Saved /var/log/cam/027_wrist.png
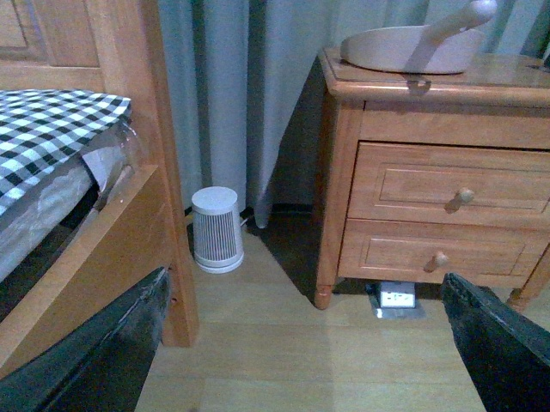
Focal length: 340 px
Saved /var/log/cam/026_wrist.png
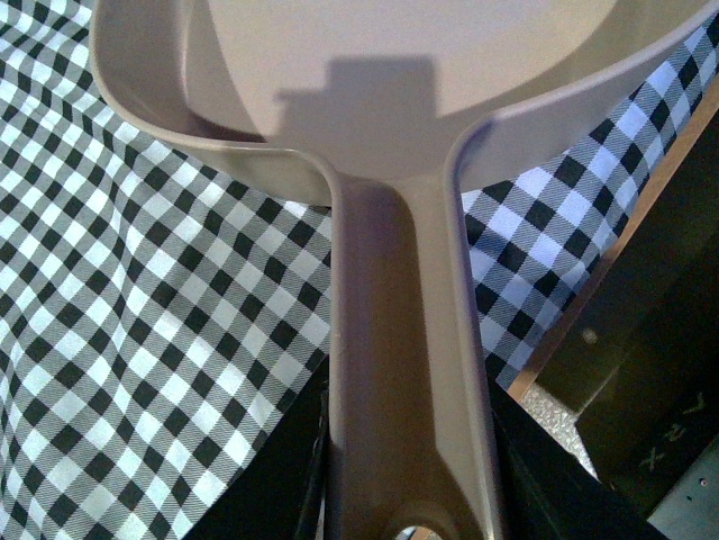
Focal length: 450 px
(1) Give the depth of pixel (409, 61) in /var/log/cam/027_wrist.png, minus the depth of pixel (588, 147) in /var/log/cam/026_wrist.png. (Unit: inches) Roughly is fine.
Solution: 14 inches.
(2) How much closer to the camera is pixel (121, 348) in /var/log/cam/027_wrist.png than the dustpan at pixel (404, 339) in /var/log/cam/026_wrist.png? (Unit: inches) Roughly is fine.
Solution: 1 inch.
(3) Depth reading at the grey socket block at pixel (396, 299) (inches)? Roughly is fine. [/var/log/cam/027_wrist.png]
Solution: ~30 inches.
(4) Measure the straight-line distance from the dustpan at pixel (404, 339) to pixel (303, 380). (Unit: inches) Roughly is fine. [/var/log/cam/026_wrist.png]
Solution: ~4 inches.
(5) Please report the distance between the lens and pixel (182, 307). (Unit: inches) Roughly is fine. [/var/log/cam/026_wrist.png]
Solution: ~8 inches.
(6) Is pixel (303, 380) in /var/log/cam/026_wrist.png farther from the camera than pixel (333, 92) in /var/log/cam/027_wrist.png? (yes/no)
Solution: No.
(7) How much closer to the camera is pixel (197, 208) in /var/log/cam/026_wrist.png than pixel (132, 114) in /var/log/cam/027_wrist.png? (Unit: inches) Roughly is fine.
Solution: 9 inches.
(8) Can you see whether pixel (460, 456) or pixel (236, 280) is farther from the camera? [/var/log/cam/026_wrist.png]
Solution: Pixel (236, 280).
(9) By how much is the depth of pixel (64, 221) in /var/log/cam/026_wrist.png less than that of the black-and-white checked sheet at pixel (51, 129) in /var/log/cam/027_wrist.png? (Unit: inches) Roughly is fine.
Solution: 3 inches.
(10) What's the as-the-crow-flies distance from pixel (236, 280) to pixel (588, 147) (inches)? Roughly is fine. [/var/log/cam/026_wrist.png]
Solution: ~6 inches.
